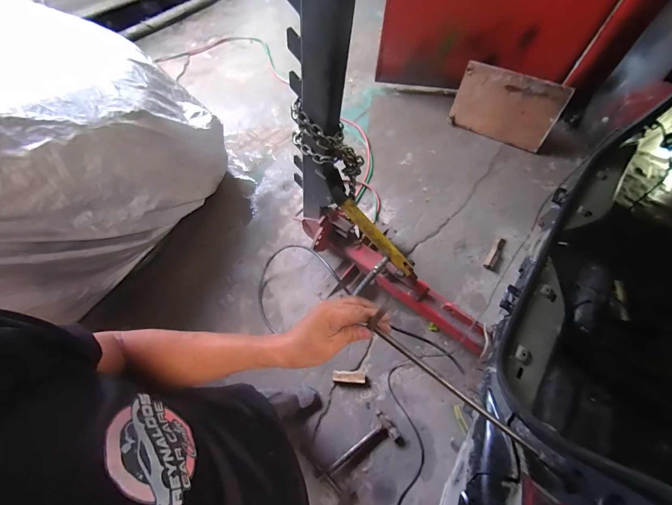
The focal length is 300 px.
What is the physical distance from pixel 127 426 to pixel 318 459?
116.3cm

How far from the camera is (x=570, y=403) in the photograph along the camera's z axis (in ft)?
2.971

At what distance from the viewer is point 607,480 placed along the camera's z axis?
1.020 ft

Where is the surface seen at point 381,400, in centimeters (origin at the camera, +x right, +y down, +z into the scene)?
(19.7, 63.8, 128.1)

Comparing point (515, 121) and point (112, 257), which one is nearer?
point (112, 257)

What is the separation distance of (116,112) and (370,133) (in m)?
1.653

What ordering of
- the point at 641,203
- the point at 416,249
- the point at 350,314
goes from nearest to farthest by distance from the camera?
the point at 350,314
the point at 641,203
the point at 416,249

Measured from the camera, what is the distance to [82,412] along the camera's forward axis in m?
0.212

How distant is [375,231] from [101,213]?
1121 mm

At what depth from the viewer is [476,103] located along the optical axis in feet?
6.823

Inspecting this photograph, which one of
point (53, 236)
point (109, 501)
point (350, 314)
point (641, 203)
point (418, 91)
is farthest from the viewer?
point (418, 91)

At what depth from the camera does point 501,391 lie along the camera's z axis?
543 mm

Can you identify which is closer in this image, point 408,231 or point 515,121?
point 408,231

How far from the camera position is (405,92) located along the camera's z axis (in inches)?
96.31

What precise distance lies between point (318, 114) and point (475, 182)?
4.822 feet

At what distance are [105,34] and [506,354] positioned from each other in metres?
2.654

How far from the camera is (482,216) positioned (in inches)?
70.77

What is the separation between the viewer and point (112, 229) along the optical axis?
1270mm

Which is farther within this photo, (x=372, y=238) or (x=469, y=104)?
(x=469, y=104)

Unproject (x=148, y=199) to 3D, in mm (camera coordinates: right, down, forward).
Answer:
(-831, -237, 1318)

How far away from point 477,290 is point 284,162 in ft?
4.599

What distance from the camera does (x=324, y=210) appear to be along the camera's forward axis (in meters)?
1.362

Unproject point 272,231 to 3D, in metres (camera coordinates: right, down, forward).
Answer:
(-0.373, -0.125, 1.742)
